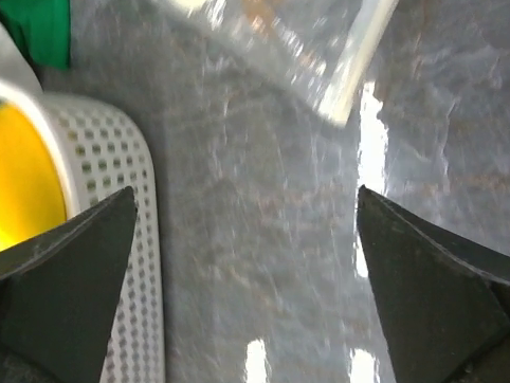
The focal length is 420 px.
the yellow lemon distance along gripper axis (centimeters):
4.4
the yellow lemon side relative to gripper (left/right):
left
